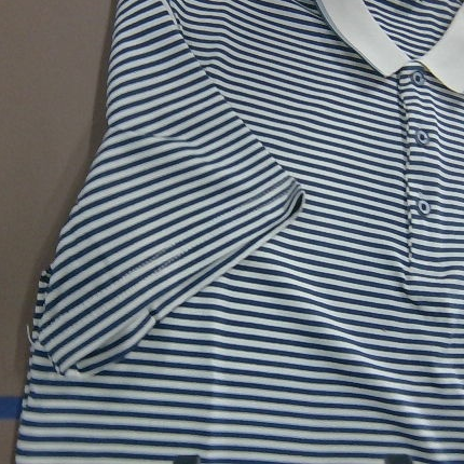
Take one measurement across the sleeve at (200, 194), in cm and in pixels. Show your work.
Physical size ≈ 11.9 cm
Edge pixels: (90, 166), (293, 218)
Size in the image = √((293 - 90)² + (218 - 166)²) = 210 px
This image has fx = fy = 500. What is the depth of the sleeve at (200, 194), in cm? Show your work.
Distance = focal length · physical size / size in the image = 500 · 11.9 / 210 = 28.3 cm
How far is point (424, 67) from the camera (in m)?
0.372
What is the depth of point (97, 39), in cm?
30.0
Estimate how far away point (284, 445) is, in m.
0.260
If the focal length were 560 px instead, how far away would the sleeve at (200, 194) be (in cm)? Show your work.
Distance = focal length · physical size / size in the image = 560 · 11.9 / 210 = 31.7 cm
